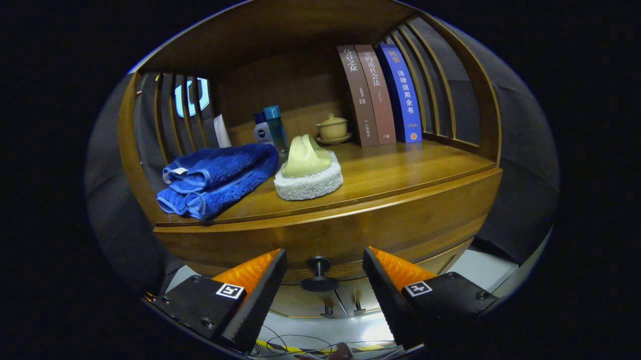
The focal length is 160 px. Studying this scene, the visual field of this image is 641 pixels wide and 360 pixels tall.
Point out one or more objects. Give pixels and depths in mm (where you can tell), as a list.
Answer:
- saucer (334,141): 359 mm
- folded blue towel (215,177): 161 mm
- dark drawer knob (319,275)
- countertop (400,170): 177 mm
- pale yellow handle (308,172): 156 mm

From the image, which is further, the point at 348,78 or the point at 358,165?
the point at 348,78

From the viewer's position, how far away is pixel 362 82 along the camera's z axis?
0.243 metres

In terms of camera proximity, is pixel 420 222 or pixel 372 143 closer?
pixel 420 222

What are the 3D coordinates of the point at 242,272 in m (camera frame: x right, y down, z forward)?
(-0.057, 0.069, 0.089)

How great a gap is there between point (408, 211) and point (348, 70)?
0.982ft

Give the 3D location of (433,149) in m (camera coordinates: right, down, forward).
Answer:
(0.184, -0.072, 0.225)

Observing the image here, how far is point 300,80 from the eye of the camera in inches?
14.48

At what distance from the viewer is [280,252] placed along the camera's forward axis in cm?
12.8

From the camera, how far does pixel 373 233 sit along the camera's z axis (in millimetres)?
133

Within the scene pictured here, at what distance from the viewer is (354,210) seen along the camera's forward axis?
0.129 meters

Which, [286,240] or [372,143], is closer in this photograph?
[286,240]

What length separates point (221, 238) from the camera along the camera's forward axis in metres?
0.134

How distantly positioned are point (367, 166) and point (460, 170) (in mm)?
122

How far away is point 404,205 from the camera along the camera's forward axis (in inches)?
4.94

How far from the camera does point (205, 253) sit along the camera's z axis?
0.143 metres

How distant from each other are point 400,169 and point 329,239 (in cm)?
12.4

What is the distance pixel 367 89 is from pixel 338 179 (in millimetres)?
231
